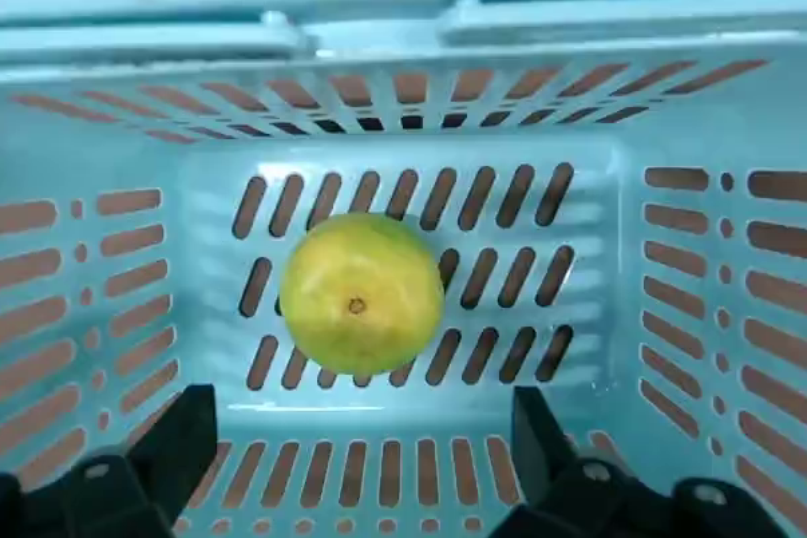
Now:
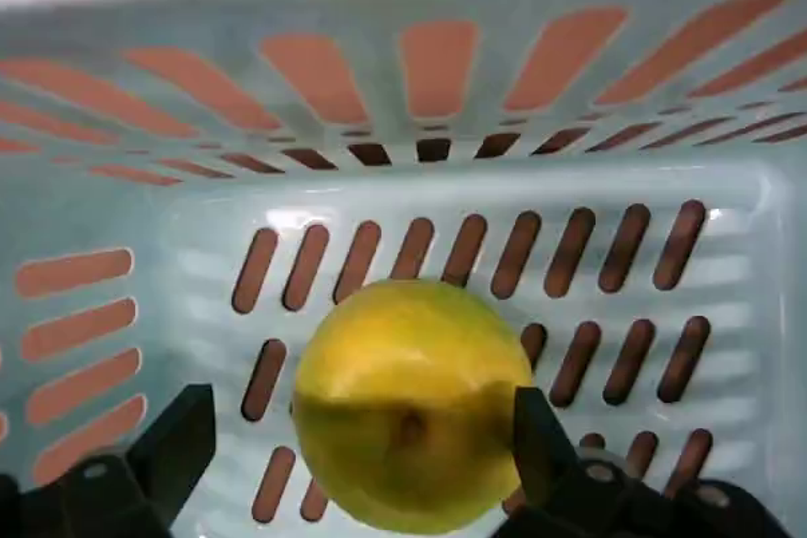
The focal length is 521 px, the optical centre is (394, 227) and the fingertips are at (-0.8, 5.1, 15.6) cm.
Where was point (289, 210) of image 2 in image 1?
[275, 164]
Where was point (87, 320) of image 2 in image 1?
[128, 238]
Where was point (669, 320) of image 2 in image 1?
[545, 248]
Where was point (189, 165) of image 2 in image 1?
[206, 130]
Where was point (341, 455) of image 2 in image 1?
[311, 329]
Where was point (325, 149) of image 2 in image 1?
[300, 123]
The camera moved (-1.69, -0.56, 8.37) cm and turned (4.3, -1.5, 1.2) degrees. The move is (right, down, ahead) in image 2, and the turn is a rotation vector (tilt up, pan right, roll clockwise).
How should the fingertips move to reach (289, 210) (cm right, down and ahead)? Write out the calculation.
Match in image 1: (275, 164)
Lens distortion: small
Without the rotation = (275, 164) rotated by (-4.3, 1.5, -1.2) degrees = (289, 206)
Shift in y = 206 − 210 = -4 px, too small to triangulate
Estimated depth ≈ 21.7 cm
Right of the camera = (x − centre x) × depth ÷ focal length = (289 − 394) × 21.7 ÷ 521 = -4.4 cm
Down from the camera = (y − centre y) × depth ÷ focal length = (210 − 227) × 21.7 ÷ 521 = -0.7 cm
From the fingertips = (right, down, depth) − fingertips = (-4.4, -0.7, 21.7) − (-0.8, 5.1, 15.6) = (-3.6, -5.8, 6.1) cm
Would closing now pinch that exact spot? no
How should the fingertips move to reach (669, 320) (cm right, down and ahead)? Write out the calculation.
Match in image 1: (545, 248)
Lens distortion: small
Without the rotation = (545, 248) rotated by (-4.3, 1.5, -1.2) degrees = (562, 284)
Shift in x = 562 − 669 = -107 px
Pixels from centre = 562 − 394 = 168 px
Depth = (focal length × move right − pixels from centre × move ahead) ÷ shift = (521 × (-1.69) − 168 × 8.37) ÷ (-107) = (-880.49 − 1406.16) ÷ (-107) = -2286.65 ÷ (-107) = 21.4 cm
Right of the camera = (x − centre x) × depth ÷ focal length = (669 − 394) × 21.4 ÷ 521 = 11.3 cm
Down from the camera = (y − centre y) × depth ÷ focal length = (320 − 227) × 21.4 ÷ 521 = 3.8 cm
From the fingertips = (right, down, depth) − fingertips = (11.3, 3.8, 21.4) − (-0.8, 5.1, 15.6) = (12.1, -1.3, 5.8) cm
Would closing now pinch that exact spot? no
